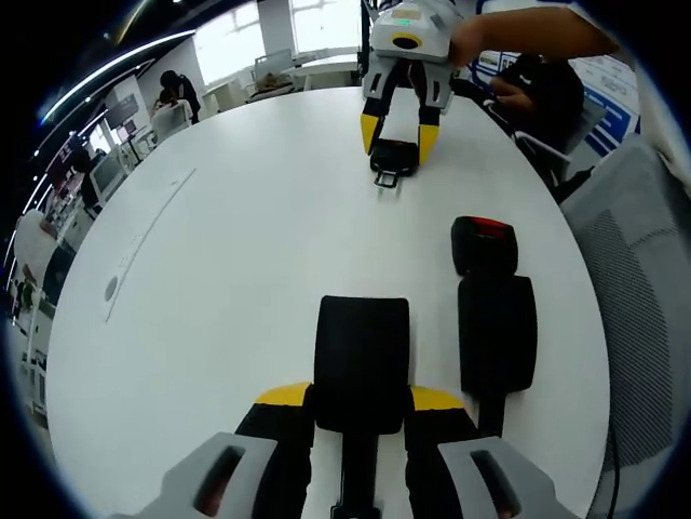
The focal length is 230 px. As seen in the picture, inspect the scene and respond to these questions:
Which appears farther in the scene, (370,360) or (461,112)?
(461,112)

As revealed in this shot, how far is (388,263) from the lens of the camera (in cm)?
17.4

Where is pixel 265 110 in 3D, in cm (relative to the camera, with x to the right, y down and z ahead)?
(-22.6, -41.3, 43.5)

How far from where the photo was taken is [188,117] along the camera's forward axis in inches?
62.20

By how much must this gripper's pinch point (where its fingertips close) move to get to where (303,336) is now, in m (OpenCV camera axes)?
(-0.038, -0.017, 0.032)

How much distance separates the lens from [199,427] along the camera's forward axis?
0.110 m

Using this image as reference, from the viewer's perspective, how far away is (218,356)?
0.141 m

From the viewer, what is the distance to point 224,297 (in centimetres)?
16.6

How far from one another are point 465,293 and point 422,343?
43 millimetres

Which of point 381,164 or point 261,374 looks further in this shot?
point 381,164

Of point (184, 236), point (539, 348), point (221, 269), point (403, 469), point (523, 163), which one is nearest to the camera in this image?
point (403, 469)

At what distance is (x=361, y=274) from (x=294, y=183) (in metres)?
0.142

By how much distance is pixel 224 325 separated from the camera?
0.153 m

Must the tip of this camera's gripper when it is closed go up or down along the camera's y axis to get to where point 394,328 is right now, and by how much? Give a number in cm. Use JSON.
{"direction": "up", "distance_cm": 3.3}

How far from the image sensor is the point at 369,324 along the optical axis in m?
0.108

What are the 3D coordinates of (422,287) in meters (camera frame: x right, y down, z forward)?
(0.050, 0.009, 0.162)

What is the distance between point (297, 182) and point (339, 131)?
0.145 metres

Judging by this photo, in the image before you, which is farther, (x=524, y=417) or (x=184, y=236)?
(x=184, y=236)

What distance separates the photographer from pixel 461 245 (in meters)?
0.151

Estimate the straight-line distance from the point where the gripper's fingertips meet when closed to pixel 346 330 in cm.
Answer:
3.4

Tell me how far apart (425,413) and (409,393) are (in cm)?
2.0

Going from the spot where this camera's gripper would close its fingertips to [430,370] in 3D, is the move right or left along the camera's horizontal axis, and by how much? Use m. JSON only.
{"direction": "right", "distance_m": 0.044}

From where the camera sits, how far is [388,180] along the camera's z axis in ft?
0.734

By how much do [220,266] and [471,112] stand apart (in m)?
0.579

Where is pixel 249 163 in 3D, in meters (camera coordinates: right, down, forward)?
(-0.149, -0.158, 0.275)

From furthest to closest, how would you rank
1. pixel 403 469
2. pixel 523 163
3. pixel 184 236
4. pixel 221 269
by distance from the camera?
pixel 523 163, pixel 184 236, pixel 221 269, pixel 403 469

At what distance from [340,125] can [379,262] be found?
0.281 m
